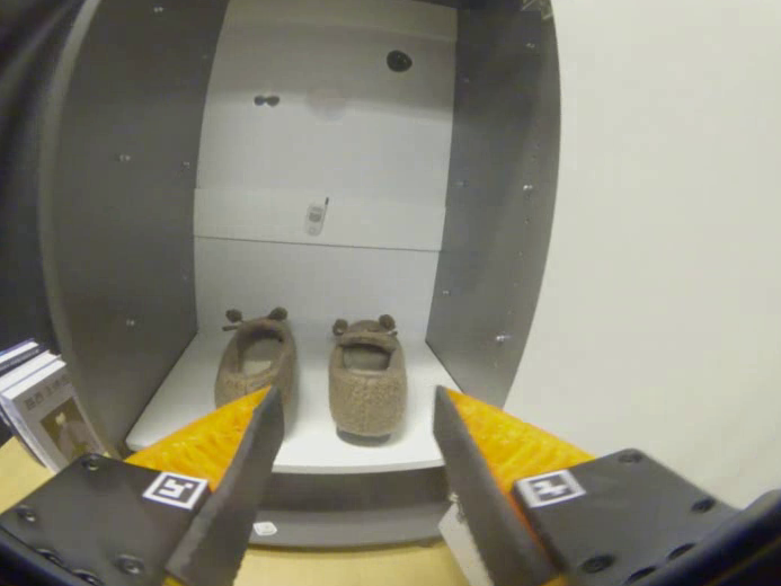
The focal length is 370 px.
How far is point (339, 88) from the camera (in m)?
0.47
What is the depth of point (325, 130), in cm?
48.1
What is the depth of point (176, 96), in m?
0.33
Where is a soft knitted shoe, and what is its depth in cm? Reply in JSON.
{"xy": [367, 358], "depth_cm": 38.1}
